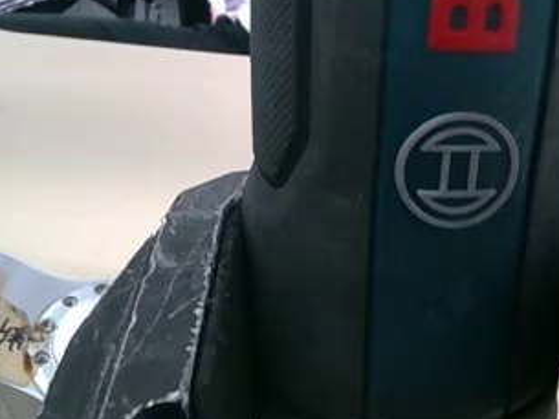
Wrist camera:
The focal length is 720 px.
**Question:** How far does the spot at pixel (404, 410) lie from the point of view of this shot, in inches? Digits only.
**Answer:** 3.0

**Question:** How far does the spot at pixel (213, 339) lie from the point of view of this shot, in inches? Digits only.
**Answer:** 2.5

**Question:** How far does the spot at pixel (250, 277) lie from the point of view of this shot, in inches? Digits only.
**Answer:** 3.2

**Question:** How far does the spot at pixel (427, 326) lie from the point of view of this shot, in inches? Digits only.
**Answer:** 2.9

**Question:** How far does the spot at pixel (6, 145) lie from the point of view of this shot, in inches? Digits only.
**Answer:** 18.9

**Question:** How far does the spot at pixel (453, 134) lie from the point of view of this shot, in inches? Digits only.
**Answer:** 2.5

